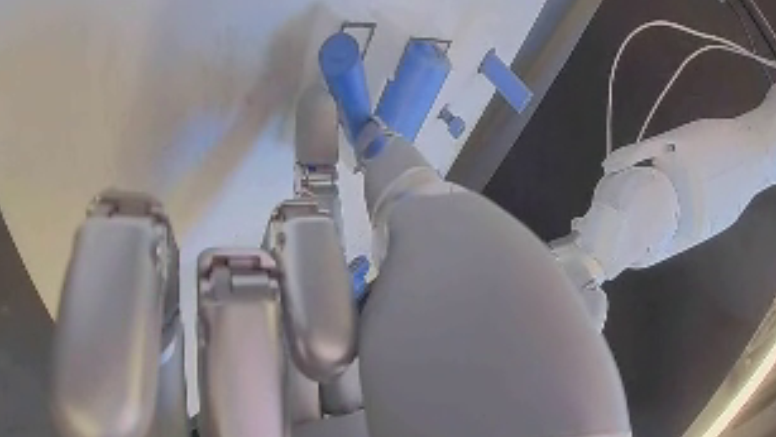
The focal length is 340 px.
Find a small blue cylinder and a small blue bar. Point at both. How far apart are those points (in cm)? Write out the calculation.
Small blue cylinder: pixel (410, 92), depth ≈ 15.2 cm
Small blue bar: pixel (496, 71), depth ≈ 24.0 cm
Gap across the image ≈ 8.6 cm
Depth gap = 24.0 - 15.2 = 8.8 cm
Total distance = √(gap across the image² + depth gap²) = √(8.6² + 8.8²) = 12.3 cm
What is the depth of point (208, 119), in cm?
11.3
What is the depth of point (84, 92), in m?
0.071
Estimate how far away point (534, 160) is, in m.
0.740
